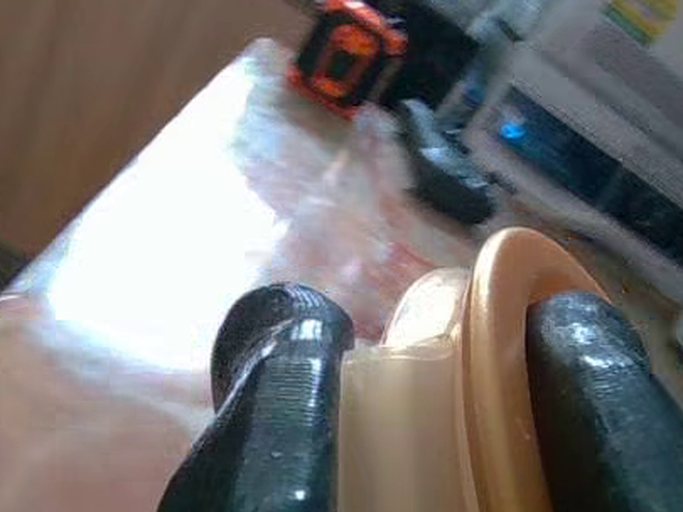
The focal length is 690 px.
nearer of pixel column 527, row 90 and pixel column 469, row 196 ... Pixel column 469, row 196.
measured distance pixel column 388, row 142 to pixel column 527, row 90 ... 35.8 centimeters.
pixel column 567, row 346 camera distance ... 7.7 centimeters.
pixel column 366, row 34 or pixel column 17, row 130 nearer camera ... Pixel column 366, row 34.
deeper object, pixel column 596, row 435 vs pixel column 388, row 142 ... Pixel column 388, row 142.
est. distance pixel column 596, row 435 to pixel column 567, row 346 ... 1.5 centimeters.
